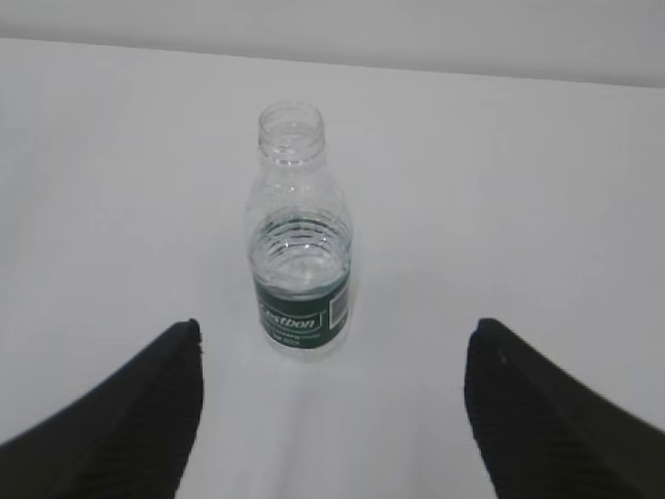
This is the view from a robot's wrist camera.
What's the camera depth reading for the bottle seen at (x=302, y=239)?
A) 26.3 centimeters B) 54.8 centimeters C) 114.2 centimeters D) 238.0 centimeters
A)

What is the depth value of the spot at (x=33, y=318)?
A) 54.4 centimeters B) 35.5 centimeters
B)

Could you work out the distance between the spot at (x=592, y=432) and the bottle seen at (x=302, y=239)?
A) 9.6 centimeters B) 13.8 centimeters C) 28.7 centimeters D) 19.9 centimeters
D)

